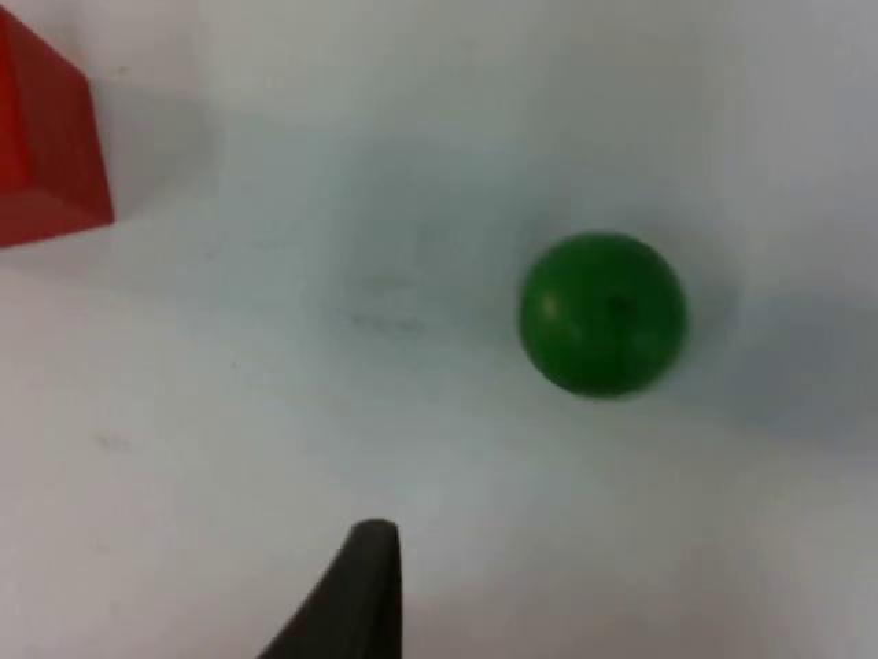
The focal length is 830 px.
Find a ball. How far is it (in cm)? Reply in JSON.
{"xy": [602, 313], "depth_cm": 21.2}
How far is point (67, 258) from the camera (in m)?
0.26
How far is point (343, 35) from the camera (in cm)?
26.4
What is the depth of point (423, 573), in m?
0.24
